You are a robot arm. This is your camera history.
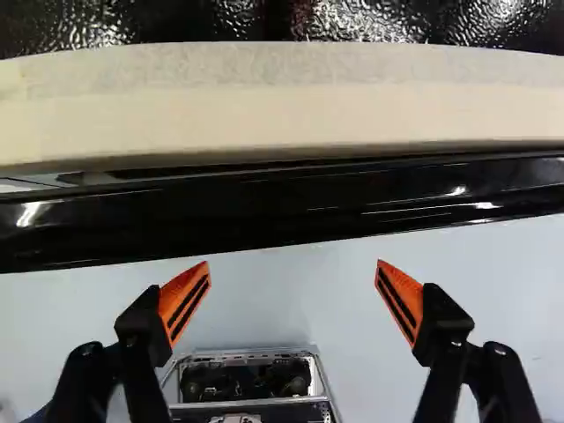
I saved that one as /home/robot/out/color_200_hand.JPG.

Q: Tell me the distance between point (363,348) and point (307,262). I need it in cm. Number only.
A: 46.5
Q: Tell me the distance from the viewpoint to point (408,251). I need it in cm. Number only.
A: 94.7
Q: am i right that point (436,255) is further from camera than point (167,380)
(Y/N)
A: Y
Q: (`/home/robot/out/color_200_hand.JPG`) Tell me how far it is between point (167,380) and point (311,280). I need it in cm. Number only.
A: 62.5
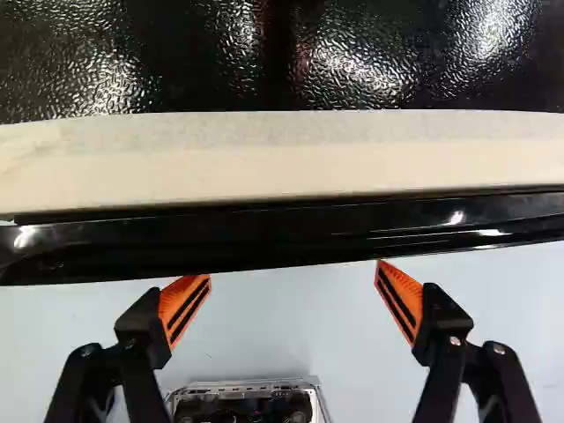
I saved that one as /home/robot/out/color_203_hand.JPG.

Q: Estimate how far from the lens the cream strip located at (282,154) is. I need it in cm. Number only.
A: 11.9
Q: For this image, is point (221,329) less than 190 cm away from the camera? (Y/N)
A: Y
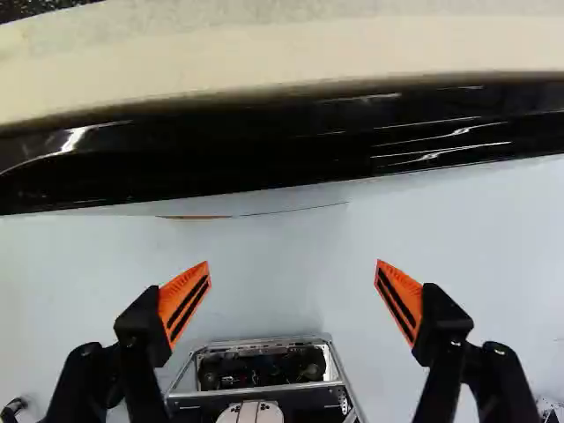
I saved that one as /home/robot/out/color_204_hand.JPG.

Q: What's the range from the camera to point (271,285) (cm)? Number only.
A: 90.6
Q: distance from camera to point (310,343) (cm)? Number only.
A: 86.1
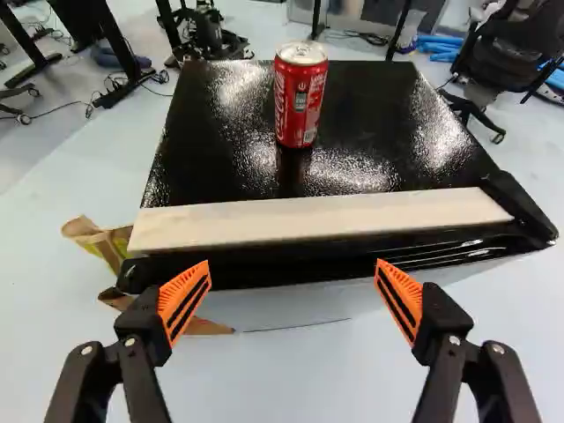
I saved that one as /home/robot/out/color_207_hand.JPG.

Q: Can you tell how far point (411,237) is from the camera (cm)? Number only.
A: 23.2
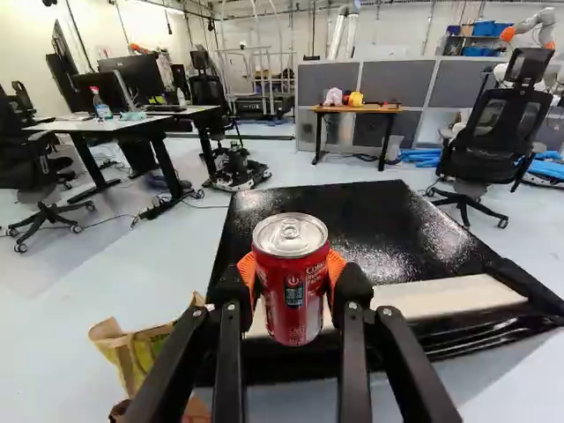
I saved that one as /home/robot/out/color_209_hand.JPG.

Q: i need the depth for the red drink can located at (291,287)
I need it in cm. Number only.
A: 15.7
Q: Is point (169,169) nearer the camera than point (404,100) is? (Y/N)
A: Y
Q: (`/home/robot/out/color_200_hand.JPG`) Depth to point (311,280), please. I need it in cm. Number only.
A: 91.5
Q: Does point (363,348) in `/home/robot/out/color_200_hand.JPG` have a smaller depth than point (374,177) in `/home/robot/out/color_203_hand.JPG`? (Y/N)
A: N
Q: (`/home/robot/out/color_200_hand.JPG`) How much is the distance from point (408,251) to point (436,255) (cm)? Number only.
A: 14.0
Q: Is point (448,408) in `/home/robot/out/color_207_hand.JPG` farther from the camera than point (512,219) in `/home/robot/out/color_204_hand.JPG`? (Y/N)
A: N
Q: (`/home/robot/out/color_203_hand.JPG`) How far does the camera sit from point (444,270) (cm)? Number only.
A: 94.2
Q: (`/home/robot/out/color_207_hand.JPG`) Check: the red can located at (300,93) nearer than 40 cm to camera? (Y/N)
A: Y
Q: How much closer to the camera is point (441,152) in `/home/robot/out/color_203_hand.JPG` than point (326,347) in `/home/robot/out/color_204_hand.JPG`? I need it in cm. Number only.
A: 69.8
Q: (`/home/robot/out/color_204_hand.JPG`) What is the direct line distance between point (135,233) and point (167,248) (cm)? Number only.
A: 14.8
